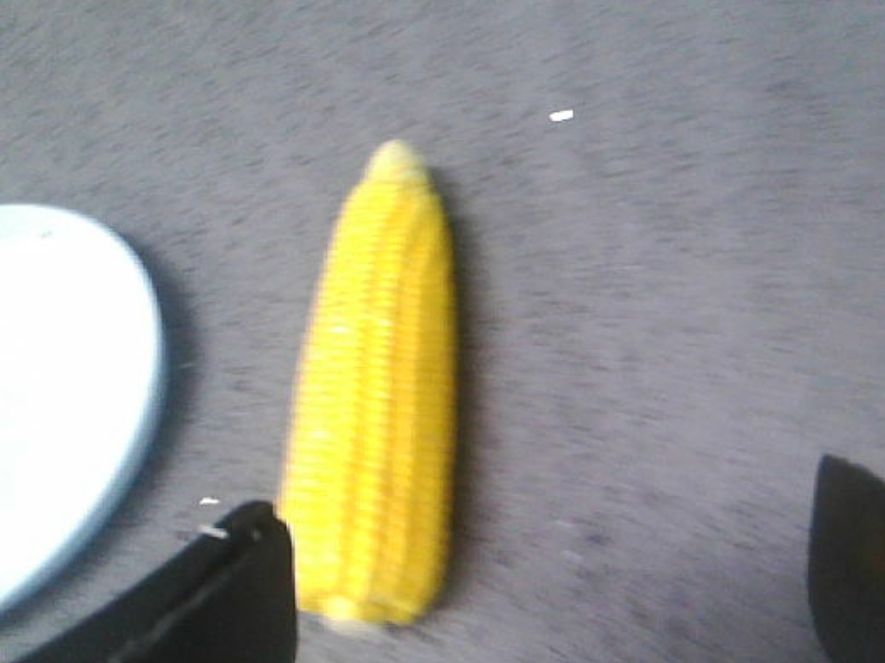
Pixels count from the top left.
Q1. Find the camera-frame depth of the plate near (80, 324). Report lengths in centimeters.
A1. ~34.4 centimeters.

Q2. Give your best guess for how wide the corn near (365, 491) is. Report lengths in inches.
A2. ~2.0 inches.

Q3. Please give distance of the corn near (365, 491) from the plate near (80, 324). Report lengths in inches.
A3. ~6.8 inches.

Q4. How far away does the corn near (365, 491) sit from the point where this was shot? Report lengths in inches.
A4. ~9.7 inches.

